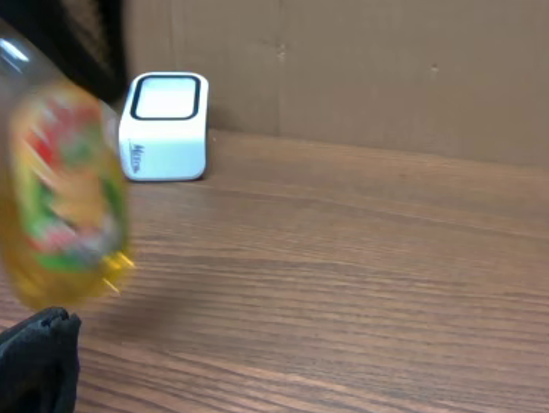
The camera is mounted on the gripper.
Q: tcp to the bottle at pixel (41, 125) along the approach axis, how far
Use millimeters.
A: Approx. 120 millimeters.
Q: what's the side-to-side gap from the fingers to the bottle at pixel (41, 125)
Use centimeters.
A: Close to 12.5 centimeters to the left.
